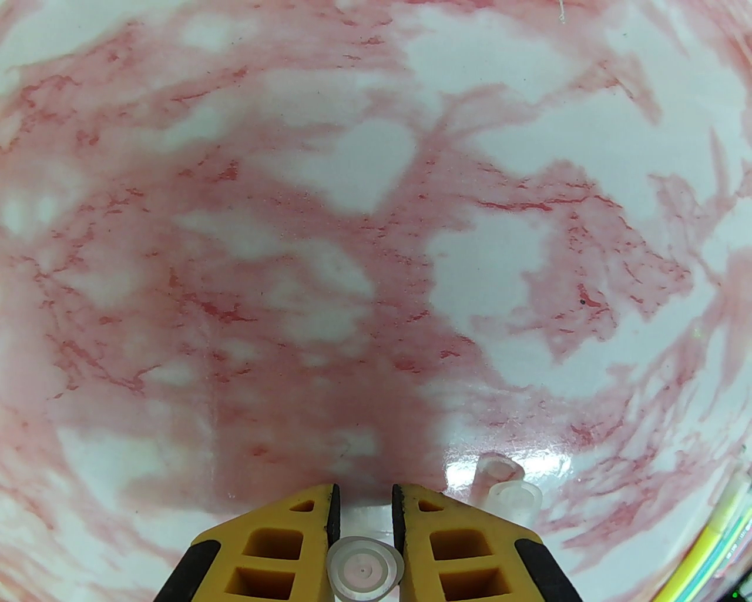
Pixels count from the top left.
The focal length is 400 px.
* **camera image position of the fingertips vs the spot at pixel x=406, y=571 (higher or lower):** higher
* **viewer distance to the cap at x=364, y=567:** 6 cm
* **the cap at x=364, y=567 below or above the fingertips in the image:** below
